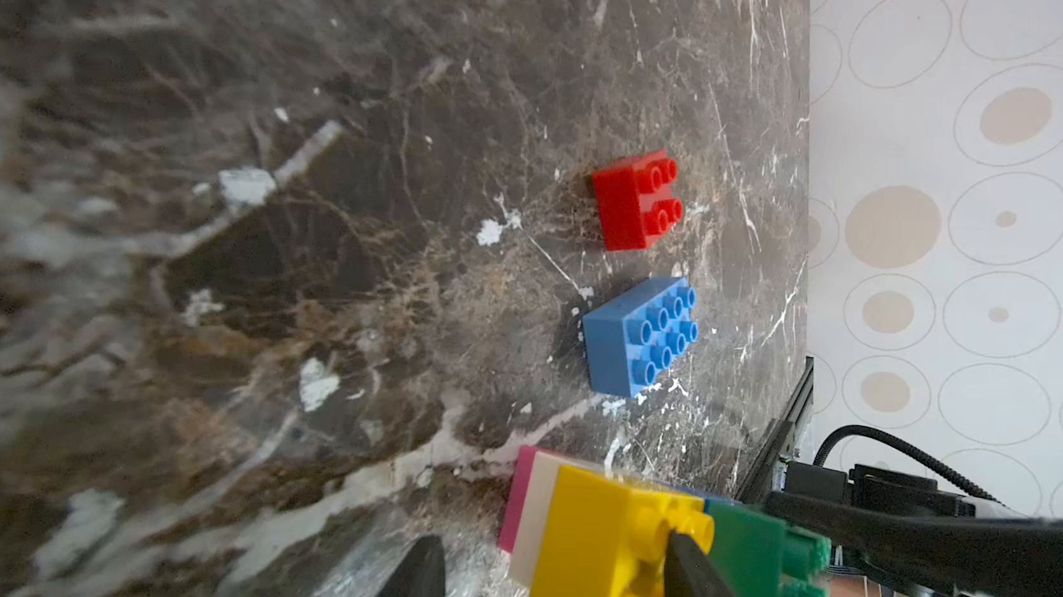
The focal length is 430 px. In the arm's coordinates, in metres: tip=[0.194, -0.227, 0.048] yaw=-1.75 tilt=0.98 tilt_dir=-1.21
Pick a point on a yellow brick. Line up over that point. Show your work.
Yellow brick: at (594, 571)
Where the gripper would land: (550, 559)
Offset right in the picture ≈ -0.004 m
Offset up in the picture ≈ 0.003 m
Picture right, in the arm's axes = (cos(yaw), sin(yaw)) = (cos(-1.75), sin(-1.75)) = (-0.178, -0.984)
Picture up, in the arm's axes = (-sin(yaw), cos(yaw)) = (0.984, -0.178)
Move = offset right × picture right + offset up × picture up = -0.004 × (-0.178, -0.984) + 0.003 × (0.984, -0.178) = (0.004, 0.003) m
New position = tip + move = (0.194, -0.227) + (0.004, 0.003) = (0.198, -0.224) m
Length of the move = √(0.004² + 0.003²) = 0.005 m
Already lined up (within 0.02 m)? 0.005 < 0.02, so yes
